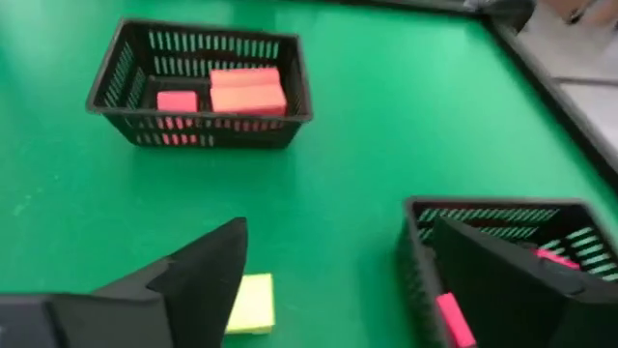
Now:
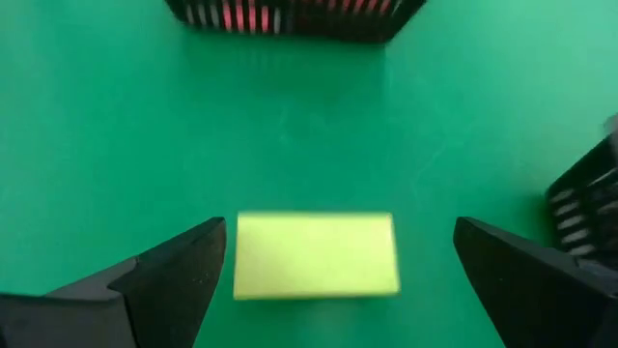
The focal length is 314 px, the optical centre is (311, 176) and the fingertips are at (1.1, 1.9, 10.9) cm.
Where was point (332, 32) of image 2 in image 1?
[242, 143]
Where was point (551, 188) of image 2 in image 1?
[394, 243]
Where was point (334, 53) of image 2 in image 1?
[245, 157]
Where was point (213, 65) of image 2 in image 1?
[156, 172]
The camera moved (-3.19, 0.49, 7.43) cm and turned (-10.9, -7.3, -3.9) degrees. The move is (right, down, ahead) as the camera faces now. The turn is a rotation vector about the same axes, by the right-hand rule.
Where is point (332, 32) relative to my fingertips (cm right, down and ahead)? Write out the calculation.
Same point in image 1: (242, 143)
Lens distortion: small
Corrected for the turn = (242, 143) rotated by (10.9, 7.3, 3.9) degrees = (286, 78)
Parallax in x = 286 - 332 = -46 px
Pixels from centre = 286 - 311 = -25 px
Depth = (focal length * move right - pixels from centre * move ahead) / parallax = (314 * (-3.19) - (-25) * 7.43) / (-46) = (-1001.66 - (-185.75)) / (-46) = -815.91 / (-46) = 17.7 cm
Right of the camera = (x - centre x) * depth / focal length = (332 - 311) * 17.7 / 314 = 1.2 cm
Down from the camera = (y - centre y) * depth / focal length = (32 - 176) * 17.7 / 314 = -8.1 cm
From the fingertips = (right, down, depth) - fingertips = (1.2, -8.1, 17.7) - (1.1, 1.9, 10.9) = (0.1, -10.0, 6.8) cm
Between the fingers? no
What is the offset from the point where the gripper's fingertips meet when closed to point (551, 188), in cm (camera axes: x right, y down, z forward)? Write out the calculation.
Same point in image 1: (394, 243)
Lens distortion: small
Corrected for the turn = (394, 243) rotated by (10.9, 7.3, 3.9) degrees = (433, 191)
Parallax in x = 433 - 551 = -118 px
Pixels from centre = 433 - 311 = 122 px
Depth = (focal length * move right - pixels from centre * move ahead) / parallax = (314 * (-3.19) - 122 * 7.43) / (-118) = (-1001.66 - 906.46) / (-118) = -1908.12 / (-118) = 16.2 cm
Right of the camera: about 12.6 cm
Down from the camera: about 0.6 cm
From the fingertips = (right, down, depth) - fingertips = (12.6, 0.6, 16.2) - (1.1, 1.9, 10.9) = (11.5, -1.3, 5.3) cm
Between the fingers? no
